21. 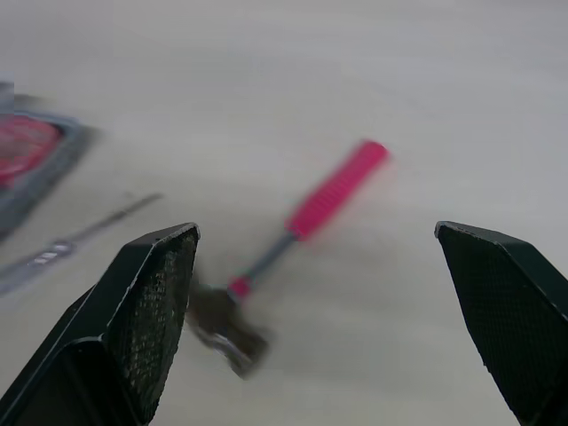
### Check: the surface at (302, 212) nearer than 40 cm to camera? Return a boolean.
True

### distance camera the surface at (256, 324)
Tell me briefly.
Roughly 18.2 cm from the viewpoint.

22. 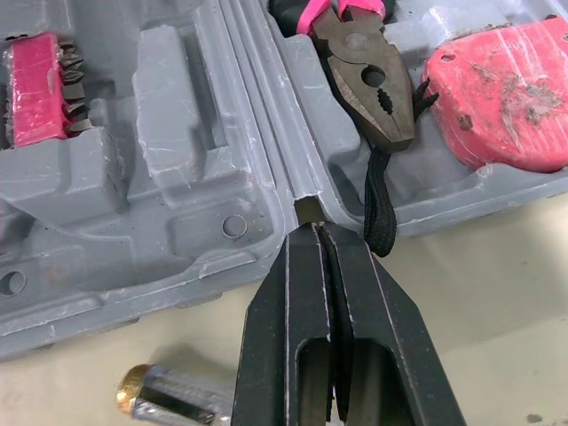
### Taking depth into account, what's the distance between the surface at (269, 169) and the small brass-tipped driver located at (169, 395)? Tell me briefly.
Around 7.6 cm, point to point.

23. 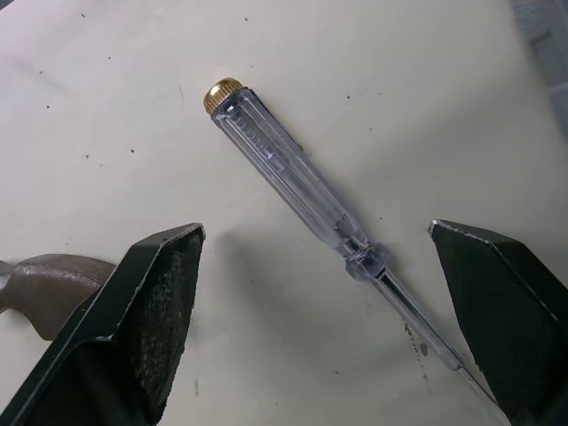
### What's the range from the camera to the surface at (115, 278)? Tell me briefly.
Around 6.5 cm.

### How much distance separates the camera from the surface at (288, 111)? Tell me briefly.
10.5 cm from the camera.

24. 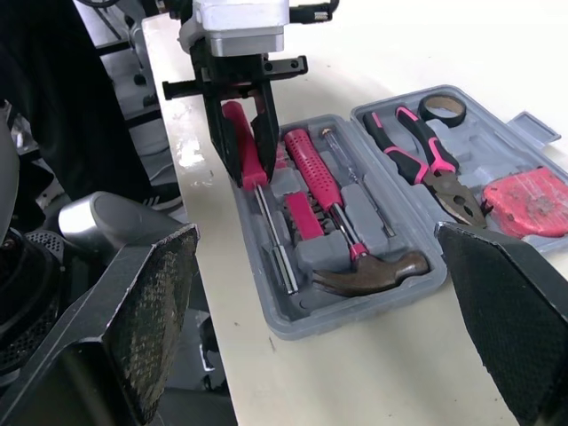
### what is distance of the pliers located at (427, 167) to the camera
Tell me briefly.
About 27.5 cm.

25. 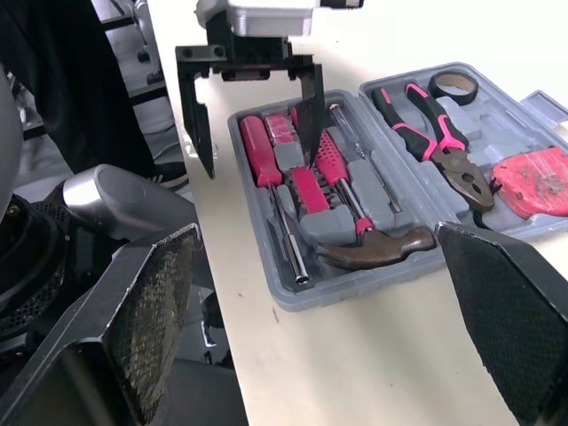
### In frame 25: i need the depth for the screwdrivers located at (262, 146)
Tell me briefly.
28.9 cm.

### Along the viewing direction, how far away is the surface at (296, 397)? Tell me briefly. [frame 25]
18.7 cm or so.

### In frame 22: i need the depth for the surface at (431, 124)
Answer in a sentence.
That's 12.8 cm.

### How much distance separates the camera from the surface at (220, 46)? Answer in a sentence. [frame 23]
The camera is 10.6 cm from the surface at (220, 46).

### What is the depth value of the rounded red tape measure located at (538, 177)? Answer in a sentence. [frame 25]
The depth is 23.9 cm.

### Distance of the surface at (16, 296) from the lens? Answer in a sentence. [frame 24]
Its depth is about 24.1 cm.

